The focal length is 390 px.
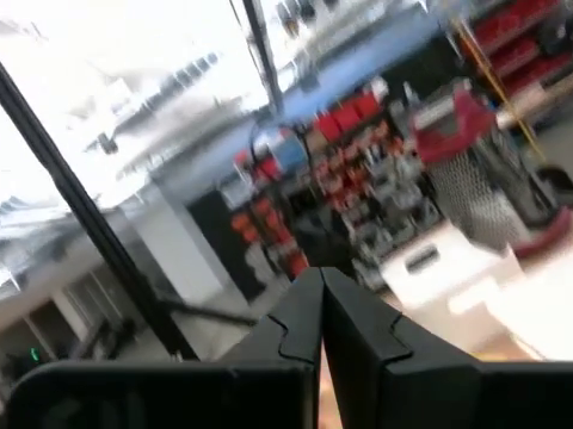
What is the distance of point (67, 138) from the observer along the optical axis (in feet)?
12.600

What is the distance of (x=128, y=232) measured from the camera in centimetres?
462.4

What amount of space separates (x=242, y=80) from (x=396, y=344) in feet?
15.174

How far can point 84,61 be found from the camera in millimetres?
3281

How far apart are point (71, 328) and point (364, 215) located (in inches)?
151.23

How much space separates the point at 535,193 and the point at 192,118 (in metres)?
4.353

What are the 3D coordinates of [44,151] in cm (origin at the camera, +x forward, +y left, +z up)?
(74.7, 47.8, 12.4)

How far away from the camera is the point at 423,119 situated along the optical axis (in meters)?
0.632

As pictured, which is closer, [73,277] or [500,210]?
[500,210]

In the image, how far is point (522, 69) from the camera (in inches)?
175.48

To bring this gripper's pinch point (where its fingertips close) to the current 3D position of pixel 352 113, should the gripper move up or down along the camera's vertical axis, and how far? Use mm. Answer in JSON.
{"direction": "up", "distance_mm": 658}

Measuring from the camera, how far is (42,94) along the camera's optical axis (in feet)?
10.849

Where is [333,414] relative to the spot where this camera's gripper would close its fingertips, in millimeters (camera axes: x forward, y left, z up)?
(382, -52, -237)

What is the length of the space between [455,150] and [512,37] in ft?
16.012

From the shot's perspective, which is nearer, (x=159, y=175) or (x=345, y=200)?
(x=345, y=200)

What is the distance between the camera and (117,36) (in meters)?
3.246

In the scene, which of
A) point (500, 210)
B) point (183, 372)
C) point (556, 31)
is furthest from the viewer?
point (556, 31)

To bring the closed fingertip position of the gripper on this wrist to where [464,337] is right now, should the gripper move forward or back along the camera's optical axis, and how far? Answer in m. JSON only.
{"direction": "forward", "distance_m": 0.338}

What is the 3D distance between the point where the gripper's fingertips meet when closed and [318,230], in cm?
46.7

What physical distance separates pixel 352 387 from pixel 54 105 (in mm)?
4129

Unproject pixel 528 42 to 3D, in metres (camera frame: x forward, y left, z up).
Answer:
(4.424, -2.762, 1.972)

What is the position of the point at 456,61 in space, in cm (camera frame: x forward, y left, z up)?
(429.6, -188.8, 170.4)

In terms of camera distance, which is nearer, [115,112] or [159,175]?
[115,112]

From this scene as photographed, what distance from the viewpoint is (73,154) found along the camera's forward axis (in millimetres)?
4000

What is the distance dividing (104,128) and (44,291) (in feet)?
6.786

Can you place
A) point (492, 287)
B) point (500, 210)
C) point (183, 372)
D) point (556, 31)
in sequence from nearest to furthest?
1. point (183, 372)
2. point (492, 287)
3. point (500, 210)
4. point (556, 31)

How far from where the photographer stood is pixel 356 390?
71 millimetres
